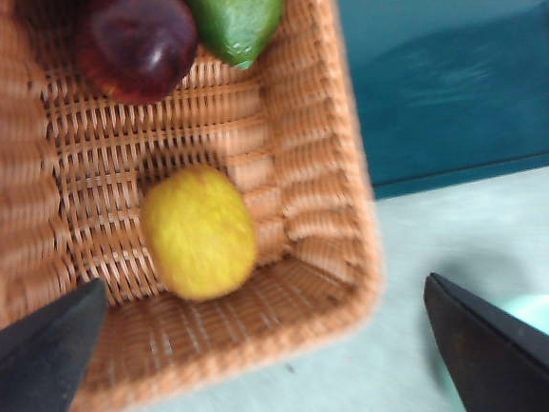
1. A crop window starts centred on the image; to move it farther from the dark red fruit seen at column 137, row 33, should it slide left or right?
right
2. To place a caption next to the dark red fruit seen at column 137, row 33 inside the gap between the dark red fruit seen at column 137, row 33 and the gripper, should it sit to the left or right of the dark red fruit seen at column 137, row 33?
right
